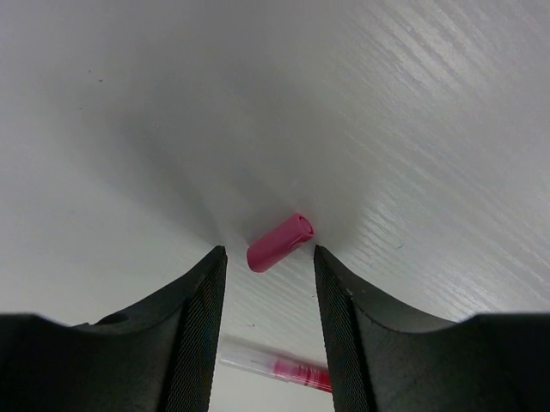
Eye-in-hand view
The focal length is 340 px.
Looking at the point at <160, 275> and the point at <123, 18>, the one further back is the point at <160, 275>.
Measured from the camera, the point at <33, 99> is 13.2 cm away.
Judging by eye, the point at <420, 294> is 15.7 cm from the camera.
Relative to the camera, the point at <306, 154> sits at a depth of 13.2 cm.
From the viewpoint of this photo, the point at <97, 269> is 16.9 cm away.
The point at <113, 294> sits 17.6 cm from the camera.
